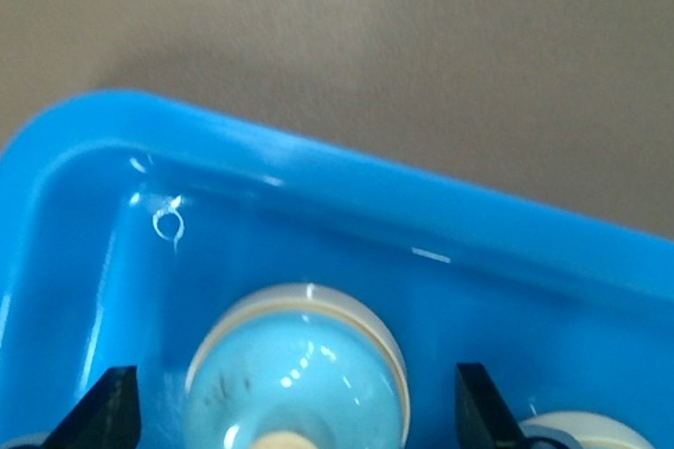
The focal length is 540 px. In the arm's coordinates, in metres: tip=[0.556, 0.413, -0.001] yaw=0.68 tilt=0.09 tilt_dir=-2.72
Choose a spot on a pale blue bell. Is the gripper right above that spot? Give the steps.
Pale blue bell: pixel (298, 399)
Going straight down, the gripper lands at: (296, 374)
Gap right in the picture: about 0.006 m
Gap up in the picture: about 0.016 m (measured in the arm's xy plane; from this camera angle, the point appears below the landing spot)
Picture right, in the arm's axes = (cos(yaw), sin(yaw)) = (cos(0.68), sin(0.68)) = (0.778, 0.629)
Picture up, in the arm's axes = (-sin(yaw), cos(yaw)) = (-0.629, 0.778)
Move = gap right * picture right + gap up * picture up = 0.006 * (0.778, 0.629) + 0.016 * (-0.629, 0.778) = (-0.005, 0.016) m
Target = tip + move = (0.556, 0.413) + (-0.005, 0.016) = (0.551, 0.429) m
Distance to move = sqrt((-0.005)^2 + 0.016^2) = 0.017 m
Lined up (within 0.02 m)? 0.017 < 0.02, so yes
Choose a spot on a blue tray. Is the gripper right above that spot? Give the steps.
Blue tray: pixel (52, 161)
Going straight down, the gripper lands at: (296, 374)
Gap right in the picture: about -0.055 m
Gap up in the picture: about 0.067 m
Picture right, in the arm's axes = (cos(yaw), sin(yaw)) = (cos(0.68), sin(0.68)) = (0.778, 0.629)
Picture up, in the arm's axes = (-sin(yaw), cos(yaw)) = (-0.629, 0.778)
Move = gap right * picture right + gap up * picture up = -0.055 * (0.778, 0.629) + 0.067 * (-0.629, 0.778) = (-0.085, 0.018) m
Target = tip + move = (0.556, 0.413) + (-0.085, 0.018) = (0.471, 0.431) m
Distance to move = sqrt((-0.085)^2 + 0.018^2) = 0.087 m
Lined up (within 0.02 m)? 0.087 >= 0.02, so no
